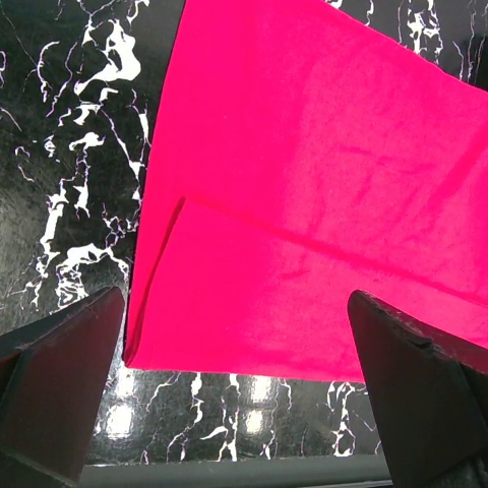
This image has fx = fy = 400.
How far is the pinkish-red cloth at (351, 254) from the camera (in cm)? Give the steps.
Real span ~ 32.3 cm
Edge pixels: (343, 379), (366, 27)
Span in pixels = sqrt((366 - 343)**2 + (379 - 27)**2) = 353 px
Depth = focal length * real span / span in pixels = 400 * 32.3 / 353 = 36.6 cm
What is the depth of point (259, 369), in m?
0.34
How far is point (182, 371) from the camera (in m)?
0.31
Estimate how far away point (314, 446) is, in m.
0.37
